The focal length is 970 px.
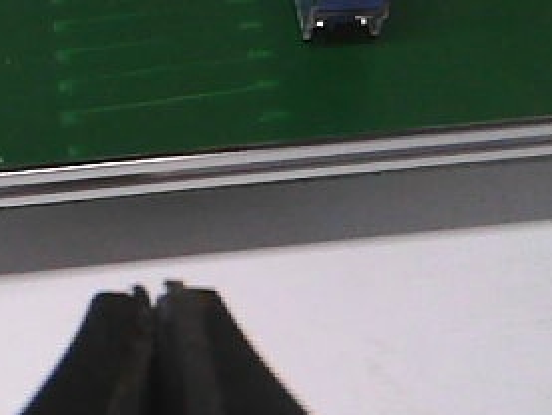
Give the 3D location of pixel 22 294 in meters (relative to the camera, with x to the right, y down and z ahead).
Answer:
(-0.098, 0.034, 0.373)

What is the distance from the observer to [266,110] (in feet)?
1.14

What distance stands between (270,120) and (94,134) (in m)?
0.06

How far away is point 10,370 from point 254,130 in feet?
0.41

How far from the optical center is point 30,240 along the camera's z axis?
386 mm

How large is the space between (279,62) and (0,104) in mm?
103

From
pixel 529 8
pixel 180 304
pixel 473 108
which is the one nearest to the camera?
pixel 180 304

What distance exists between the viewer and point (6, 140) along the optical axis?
0.33m

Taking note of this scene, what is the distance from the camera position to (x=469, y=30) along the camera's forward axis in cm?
37.8

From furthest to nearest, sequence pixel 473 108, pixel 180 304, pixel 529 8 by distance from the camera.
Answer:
pixel 529 8 > pixel 473 108 > pixel 180 304

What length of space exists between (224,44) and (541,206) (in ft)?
0.51

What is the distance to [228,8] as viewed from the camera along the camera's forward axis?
1.222ft

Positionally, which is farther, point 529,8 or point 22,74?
point 529,8

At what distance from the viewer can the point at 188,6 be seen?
1.218ft

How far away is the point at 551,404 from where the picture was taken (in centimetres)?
37.9

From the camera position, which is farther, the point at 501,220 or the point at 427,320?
the point at 501,220

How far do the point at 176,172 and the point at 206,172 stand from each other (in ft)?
0.04

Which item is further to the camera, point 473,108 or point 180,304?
point 473,108

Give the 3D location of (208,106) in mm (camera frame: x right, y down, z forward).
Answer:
(-24, -36, 344)

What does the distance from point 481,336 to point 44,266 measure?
17.0 centimetres

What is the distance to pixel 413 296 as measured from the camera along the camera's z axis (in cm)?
39.6

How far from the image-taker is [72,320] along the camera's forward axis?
372 mm

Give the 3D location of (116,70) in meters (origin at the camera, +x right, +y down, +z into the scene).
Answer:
(-0.058, -0.050, 0.349)
